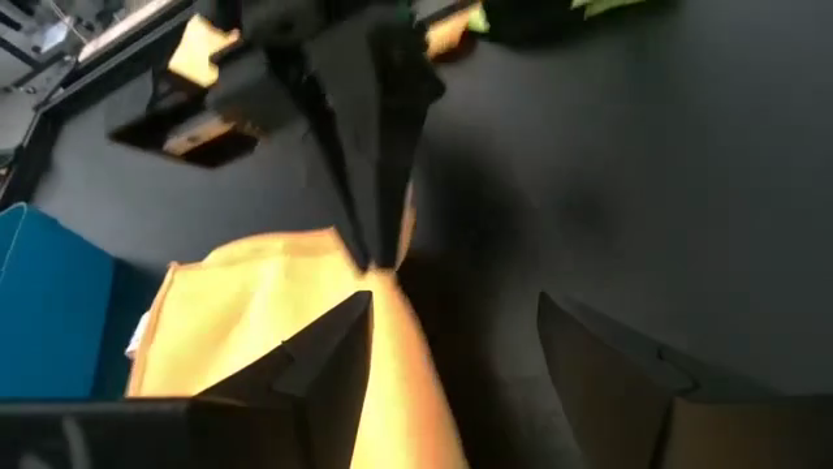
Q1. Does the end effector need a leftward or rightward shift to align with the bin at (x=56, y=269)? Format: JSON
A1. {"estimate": "left"}

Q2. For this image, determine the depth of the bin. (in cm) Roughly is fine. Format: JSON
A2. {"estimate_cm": 28}

